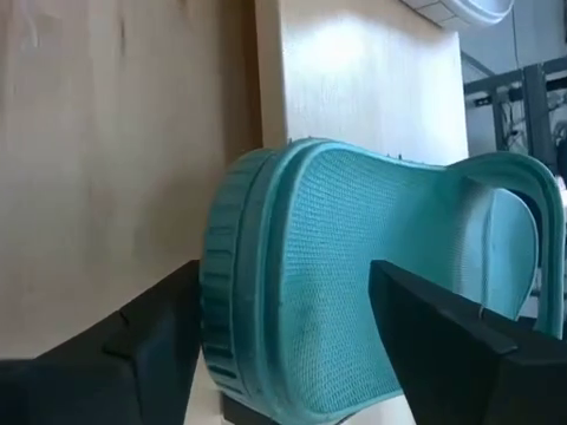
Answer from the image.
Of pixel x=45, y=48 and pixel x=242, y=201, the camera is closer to pixel x=242, y=201.
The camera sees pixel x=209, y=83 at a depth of 6.9 inches.
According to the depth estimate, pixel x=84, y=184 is 5.2 inches from the camera.
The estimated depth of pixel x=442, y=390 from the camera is 3.0 inches.
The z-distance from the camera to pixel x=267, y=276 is 3.6 inches.
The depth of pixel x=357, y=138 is 7.4 inches.
